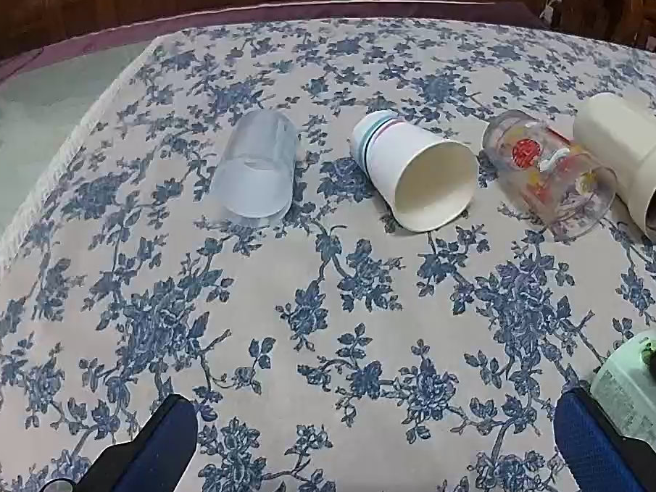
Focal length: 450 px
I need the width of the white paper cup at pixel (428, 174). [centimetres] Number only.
5.6

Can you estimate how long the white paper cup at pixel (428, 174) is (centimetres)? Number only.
9.8

